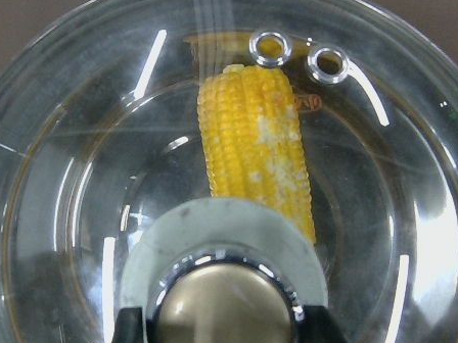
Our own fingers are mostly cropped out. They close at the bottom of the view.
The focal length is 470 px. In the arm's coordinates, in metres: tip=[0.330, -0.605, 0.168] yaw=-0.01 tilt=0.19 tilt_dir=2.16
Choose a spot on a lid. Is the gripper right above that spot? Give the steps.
Lid: at (273, 91)
Spot straight below the gripper: (222, 334)
Offset right in the picture ~ 0.025 m
Offset up in the picture ~ 0.097 m
Picture right, in the arm's axes = (cos(yaw), sin(yaw)) = (cos(-0.01), sin(-0.01)) = (1.000, -0.010)
Picture up, in the arm's axes = (-sin(yaw), cos(yaw)) = (0.010, 1.000)
Move = offset right * picture right + offset up * picture up = 0.025 * (1.000, -0.010) + 0.097 * (0.010, 1.000) = (0.026, 0.097) m
Goal = tip + move = (0.330, -0.605) + (0.026, 0.097) = (0.356, -0.508) m
Distance to move = sqrt(0.026**2 + 0.097**2) = 0.100 m
Lined up (within 0.02 m)? 0.100 >= 0.02, so no
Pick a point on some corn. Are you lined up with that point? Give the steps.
Corn: at (246, 103)
Spot straight below the gripper: (222, 334)
Offset right in the picture ~ 0.012 m
Offset up in the picture ~ 0.091 m
Picture right, in the arm's axes = (cos(yaw), sin(yaw)) = (cos(-0.01), sin(-0.01)) = (1.000, -0.010)
Picture up, in the arm's axes = (-sin(yaw), cos(yaw)) = (0.010, 1.000)
Move = offset right * picture right + offset up * picture up = 0.012 * (1.000, -0.010) + 0.091 * (0.010, 1.000) = (0.013, 0.091) m
Goal = tip + move = (0.330, -0.605) + (0.013, 0.091) = (0.343, -0.514) m
Distance to move = sqrt(0.013**2 + 0.091**2) = 0.092 m
Lined up (within 0.02 m)? 0.092 >= 0.02, so no
